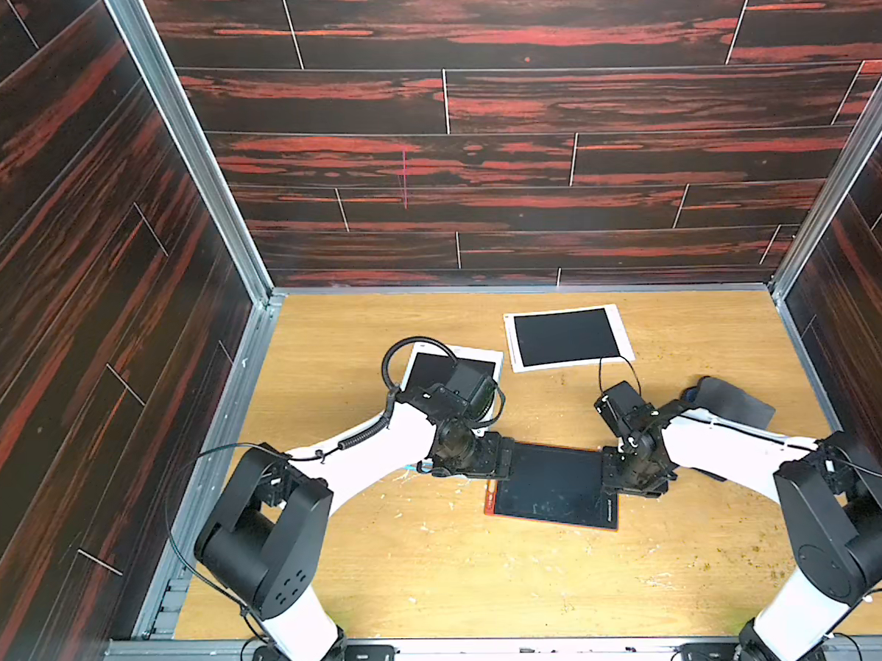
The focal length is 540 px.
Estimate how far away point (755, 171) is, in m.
1.021
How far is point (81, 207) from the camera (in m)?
0.725
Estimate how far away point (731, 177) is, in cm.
102.9
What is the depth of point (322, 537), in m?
0.482
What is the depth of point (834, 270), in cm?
106.7
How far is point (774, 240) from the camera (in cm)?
115.9
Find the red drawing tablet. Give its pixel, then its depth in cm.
(559, 489), 90.9 cm
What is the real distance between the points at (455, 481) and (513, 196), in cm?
55.2
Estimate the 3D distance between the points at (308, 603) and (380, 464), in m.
0.166
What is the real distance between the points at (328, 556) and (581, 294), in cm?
74.4
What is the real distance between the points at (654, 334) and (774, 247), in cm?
32.9
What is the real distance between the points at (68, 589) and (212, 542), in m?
0.410
